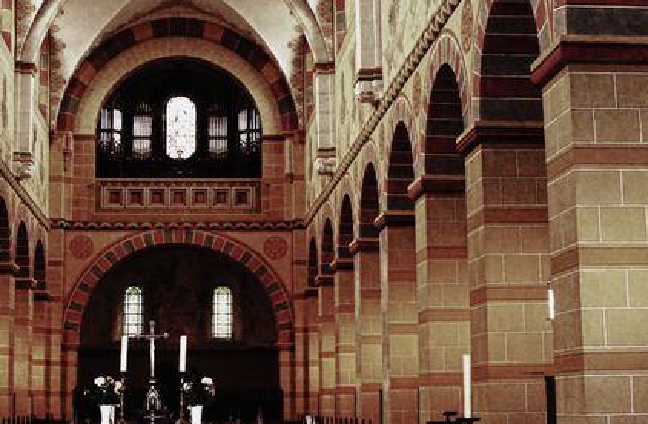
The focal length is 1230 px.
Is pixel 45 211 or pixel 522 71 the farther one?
pixel 45 211

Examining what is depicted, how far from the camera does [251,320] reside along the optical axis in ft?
95.9

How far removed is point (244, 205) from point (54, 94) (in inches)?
199

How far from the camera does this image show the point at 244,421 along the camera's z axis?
27.1m

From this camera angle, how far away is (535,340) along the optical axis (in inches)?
469

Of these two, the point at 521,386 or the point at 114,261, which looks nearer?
the point at 521,386

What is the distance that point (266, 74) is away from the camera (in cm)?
2836

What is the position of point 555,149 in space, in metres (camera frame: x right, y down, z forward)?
(1.73, -0.47, 9.52)

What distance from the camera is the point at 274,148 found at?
93.5 feet

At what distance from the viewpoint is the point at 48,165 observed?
2707cm

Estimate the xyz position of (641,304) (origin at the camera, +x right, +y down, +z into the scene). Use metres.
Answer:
(2.26, 0.66, 9.16)

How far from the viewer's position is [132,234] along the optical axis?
27.9 metres

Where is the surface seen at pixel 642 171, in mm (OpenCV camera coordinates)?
(2295, -301, 9216)

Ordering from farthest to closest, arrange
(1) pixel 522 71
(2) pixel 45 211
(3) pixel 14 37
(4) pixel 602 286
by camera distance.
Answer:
(2) pixel 45 211 > (3) pixel 14 37 > (1) pixel 522 71 > (4) pixel 602 286

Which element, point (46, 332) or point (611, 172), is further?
point (46, 332)

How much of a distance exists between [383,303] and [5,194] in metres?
7.81

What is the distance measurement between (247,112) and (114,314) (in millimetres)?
5723

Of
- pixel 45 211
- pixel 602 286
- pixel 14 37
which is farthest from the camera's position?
pixel 45 211

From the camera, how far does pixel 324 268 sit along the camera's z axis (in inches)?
954

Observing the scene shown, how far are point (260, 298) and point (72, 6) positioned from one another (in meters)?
8.47

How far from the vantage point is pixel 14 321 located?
22.6 meters

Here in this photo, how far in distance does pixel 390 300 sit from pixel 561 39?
769 centimetres

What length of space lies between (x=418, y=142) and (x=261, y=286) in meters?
15.2
